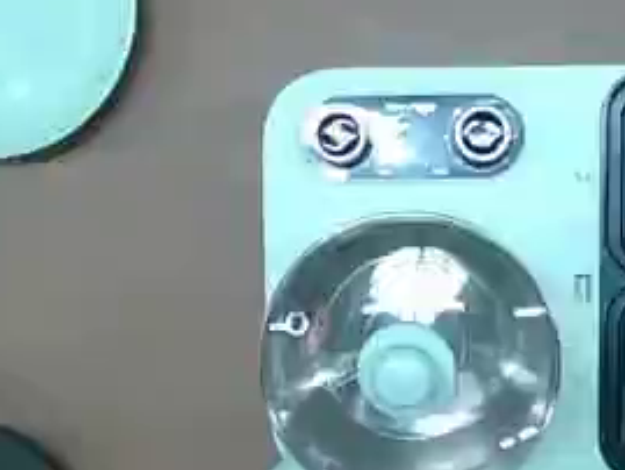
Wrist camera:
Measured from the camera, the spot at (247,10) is 62.3 cm away.
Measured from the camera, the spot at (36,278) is 64.8 cm away.
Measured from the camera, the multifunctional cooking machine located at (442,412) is 45.7 cm away.
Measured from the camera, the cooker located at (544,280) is 54.1 cm away.
